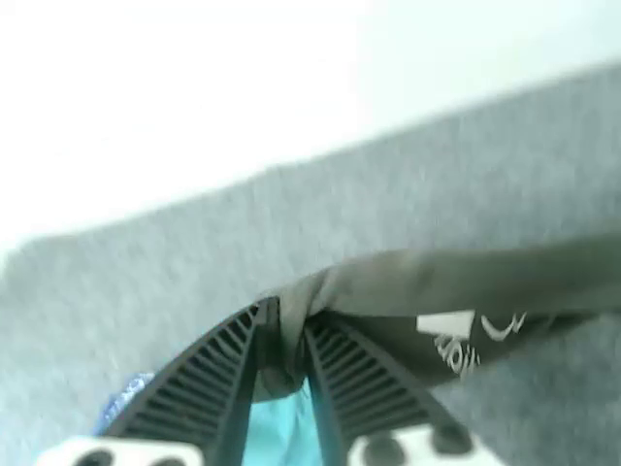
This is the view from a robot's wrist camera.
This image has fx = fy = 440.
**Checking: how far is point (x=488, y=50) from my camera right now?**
About 44.5 cm

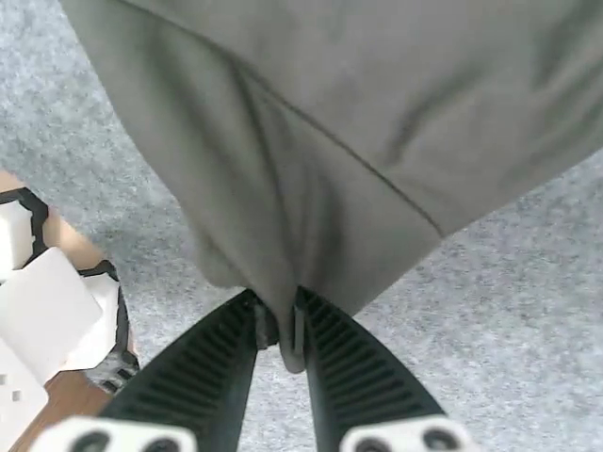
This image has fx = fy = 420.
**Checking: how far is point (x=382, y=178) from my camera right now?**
About 17.0 cm

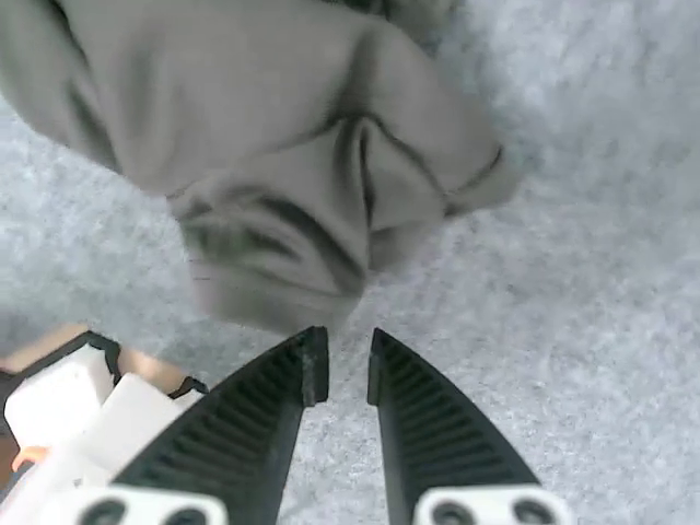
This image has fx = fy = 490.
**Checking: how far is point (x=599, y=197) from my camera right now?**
About 19.9 cm

